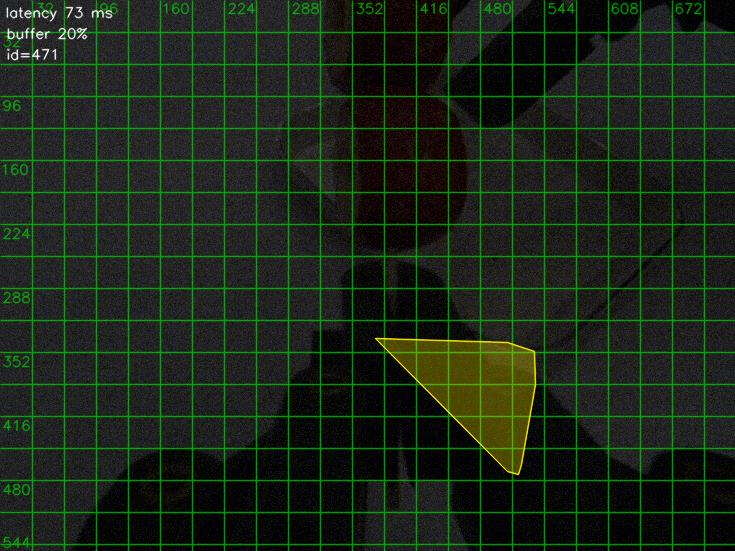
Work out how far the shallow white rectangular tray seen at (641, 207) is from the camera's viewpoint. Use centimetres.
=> Approx. 25.2 centimeters.
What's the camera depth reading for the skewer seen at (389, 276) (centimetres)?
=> Approx. 9.6 centimeters.
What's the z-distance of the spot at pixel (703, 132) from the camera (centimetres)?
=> Approx. 33.4 centimeters.
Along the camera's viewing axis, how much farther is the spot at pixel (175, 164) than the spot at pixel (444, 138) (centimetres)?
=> Approx. 13.0 centimeters.
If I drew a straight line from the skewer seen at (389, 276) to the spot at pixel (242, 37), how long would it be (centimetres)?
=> Approx. 25.8 centimeters.
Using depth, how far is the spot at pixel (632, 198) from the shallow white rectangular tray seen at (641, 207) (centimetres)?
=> Approx. 0.7 centimeters.
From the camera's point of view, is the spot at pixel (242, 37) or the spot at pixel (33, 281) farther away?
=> The spot at pixel (242, 37).
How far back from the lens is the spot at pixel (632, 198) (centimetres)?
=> Approx. 25.5 centimeters.
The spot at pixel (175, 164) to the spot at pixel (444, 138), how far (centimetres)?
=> Approx. 16.6 centimeters.
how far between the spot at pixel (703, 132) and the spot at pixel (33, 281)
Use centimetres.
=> Approx. 38.5 centimeters.
